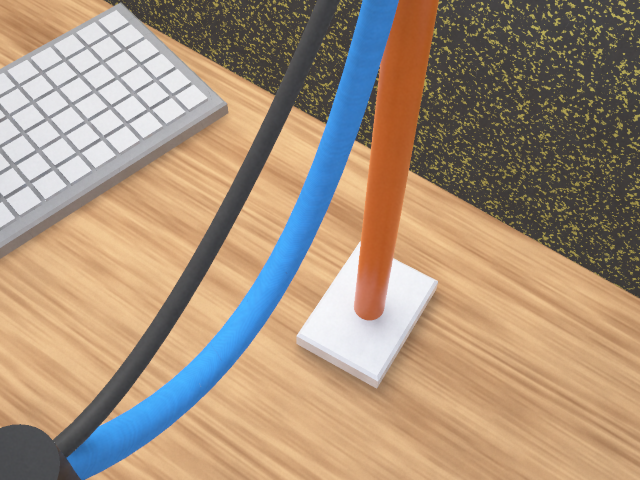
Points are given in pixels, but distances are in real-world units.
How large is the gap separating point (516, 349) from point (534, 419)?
44 millimetres

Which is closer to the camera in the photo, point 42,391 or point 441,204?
point 42,391

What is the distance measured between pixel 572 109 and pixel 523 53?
0.063 meters

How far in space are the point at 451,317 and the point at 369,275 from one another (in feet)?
0.292

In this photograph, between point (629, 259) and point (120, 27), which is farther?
point (629, 259)

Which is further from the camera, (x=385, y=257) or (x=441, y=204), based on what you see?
(x=441, y=204)

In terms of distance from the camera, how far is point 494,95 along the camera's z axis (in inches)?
30.11

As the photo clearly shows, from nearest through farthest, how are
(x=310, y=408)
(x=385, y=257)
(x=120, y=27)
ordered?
(x=385, y=257) → (x=310, y=408) → (x=120, y=27)

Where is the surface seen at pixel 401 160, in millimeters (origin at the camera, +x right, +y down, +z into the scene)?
(36, -35, 383)

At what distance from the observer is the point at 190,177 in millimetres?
588

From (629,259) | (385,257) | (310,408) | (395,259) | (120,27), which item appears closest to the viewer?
(385,257)

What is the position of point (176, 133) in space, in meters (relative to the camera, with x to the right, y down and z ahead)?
(-0.097, -0.072, 0.590)

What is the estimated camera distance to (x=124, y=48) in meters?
0.629

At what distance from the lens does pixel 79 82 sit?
1.992 ft

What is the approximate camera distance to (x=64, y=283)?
54.4cm

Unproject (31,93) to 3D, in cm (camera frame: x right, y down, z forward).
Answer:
(-20.0, -10.1, 60.1)

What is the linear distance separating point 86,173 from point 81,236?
4.1 cm

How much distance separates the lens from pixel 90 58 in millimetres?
619

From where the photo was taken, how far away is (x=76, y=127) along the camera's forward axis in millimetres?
589

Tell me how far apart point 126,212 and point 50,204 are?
0.157 ft

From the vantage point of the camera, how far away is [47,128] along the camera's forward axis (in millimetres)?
586

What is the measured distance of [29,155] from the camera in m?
0.576
